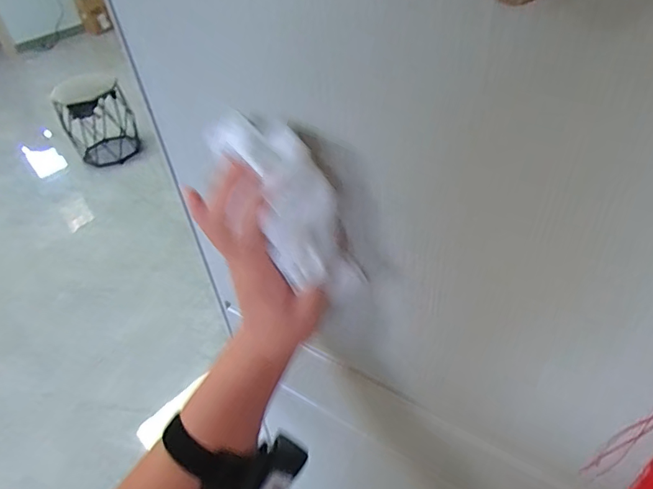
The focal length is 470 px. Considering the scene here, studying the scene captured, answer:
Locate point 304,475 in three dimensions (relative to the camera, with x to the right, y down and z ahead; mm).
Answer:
(-57, 594, 1215)

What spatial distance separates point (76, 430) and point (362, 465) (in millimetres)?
1014

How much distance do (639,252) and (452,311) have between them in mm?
118

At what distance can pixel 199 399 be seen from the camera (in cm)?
35.9

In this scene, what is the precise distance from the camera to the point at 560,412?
306 mm

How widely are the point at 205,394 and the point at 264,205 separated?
16.8 centimetres

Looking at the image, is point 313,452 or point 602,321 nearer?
point 602,321

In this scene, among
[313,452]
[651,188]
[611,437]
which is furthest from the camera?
[313,452]

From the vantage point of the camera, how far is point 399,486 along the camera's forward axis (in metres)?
1.19

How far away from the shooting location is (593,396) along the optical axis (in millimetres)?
280

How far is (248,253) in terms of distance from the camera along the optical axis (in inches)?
11.88

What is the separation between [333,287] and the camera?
33.7 cm

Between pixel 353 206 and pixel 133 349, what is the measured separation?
5.633 feet

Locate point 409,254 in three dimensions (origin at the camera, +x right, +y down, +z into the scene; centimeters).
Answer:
(5.1, 0.6, 29.1)

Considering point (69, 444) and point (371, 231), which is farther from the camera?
point (69, 444)

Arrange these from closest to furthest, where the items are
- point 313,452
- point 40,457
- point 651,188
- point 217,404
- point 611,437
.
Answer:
point 651,188 < point 611,437 < point 217,404 < point 313,452 < point 40,457

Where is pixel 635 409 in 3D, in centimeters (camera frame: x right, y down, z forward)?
(17.3, 9.3, 26.5)

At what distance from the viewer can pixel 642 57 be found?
0.528 feet

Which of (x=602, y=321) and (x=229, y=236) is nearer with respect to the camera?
(x=602, y=321)

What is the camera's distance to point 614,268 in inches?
8.50

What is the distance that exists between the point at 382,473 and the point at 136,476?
0.98 m

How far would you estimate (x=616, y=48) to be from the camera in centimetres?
16.5

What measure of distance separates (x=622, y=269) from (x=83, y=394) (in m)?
1.80
